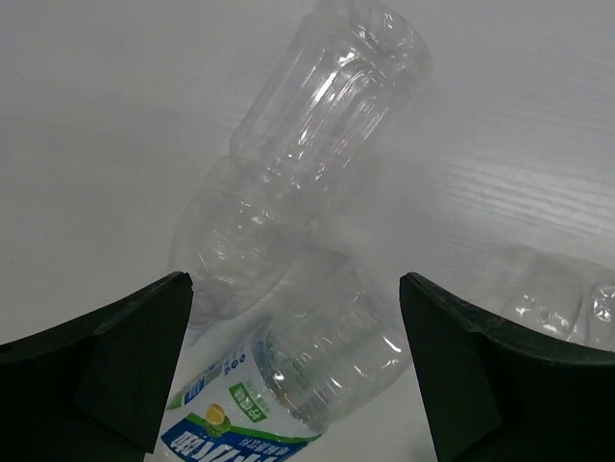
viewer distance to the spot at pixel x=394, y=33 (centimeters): 21.4
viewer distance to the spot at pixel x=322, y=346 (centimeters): 24.7
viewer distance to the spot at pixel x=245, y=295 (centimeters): 24.7
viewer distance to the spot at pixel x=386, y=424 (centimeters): 25.3
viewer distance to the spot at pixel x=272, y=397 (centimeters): 18.7
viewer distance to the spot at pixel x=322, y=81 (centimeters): 22.2
